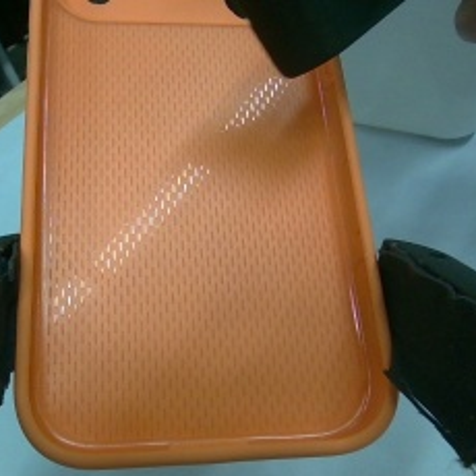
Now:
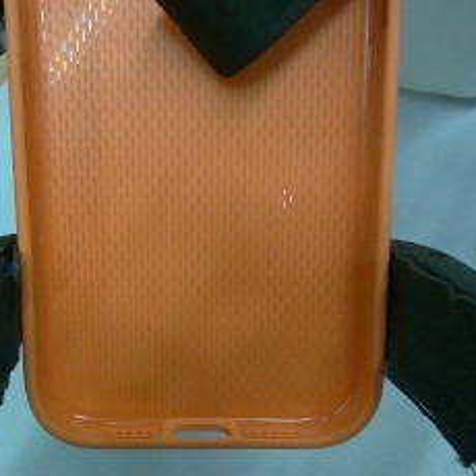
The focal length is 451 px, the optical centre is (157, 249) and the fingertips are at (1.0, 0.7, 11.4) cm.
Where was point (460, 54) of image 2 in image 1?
[437, 101]
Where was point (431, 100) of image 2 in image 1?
[412, 140]
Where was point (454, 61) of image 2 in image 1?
[432, 106]
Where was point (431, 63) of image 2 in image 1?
[411, 107]
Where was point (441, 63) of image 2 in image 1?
[420, 107]
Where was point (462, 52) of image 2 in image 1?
[439, 99]
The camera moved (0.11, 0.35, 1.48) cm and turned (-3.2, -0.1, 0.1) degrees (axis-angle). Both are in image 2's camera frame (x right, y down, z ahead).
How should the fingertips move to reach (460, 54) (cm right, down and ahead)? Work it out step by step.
Match in image 1: (437, 101)
Lens distortion: small
With the camera's turn undone = (437, 101) rotated by (3.2, 0.1, -0.1) degrees = (444, 72)
Disparity in y = 72 − 54 = 18 px
Pixels from centre = 72 − 249 = -177 px
Depth = (focal length × move down − pixels from centre × move ahead) ÷ disparity = (451 × 0.35 − (-177) × 1.48) ÷ 18 = (157.85 − (-261.96)) ÷ 18 = 419.81 ÷ 18 = 23.3 cm
Right of the camera ≈ 15.8 cm
Down from the camera ≈ -10.2 cm
From the fingertips = (right, down, depth) − fingertips = (15.8, -10.2, 23.3) − (1.0, 0.7, 11.4) = (14.8, -10.9, 11.9) cm
Is that point where the fingertips would close? no
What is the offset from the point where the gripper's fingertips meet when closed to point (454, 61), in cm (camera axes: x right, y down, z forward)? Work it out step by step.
Match in image 1: (432, 106)
Lens distortion: small, but there's too little parallax to triangulate reliably
Depth ≈ 23.8 cm
Right of the camera = (x − centre x) × depth ÷ focal length = (454 − 157) × 23.8 ÷ 451 = 15.7 cm
Down from the camera = (y − centre y) × depth ÷ focal length = (61 − 249) × 23.8 ÷ 451 = -9.9 cm
From the fingertips = (right, down, depth) − fingertips = (15.7, -9.9, 23.8) − (1.0, 0.7, 11.4) = (14.7, -10.6, 12.4) cm
Is that point where the fingertips would close? no
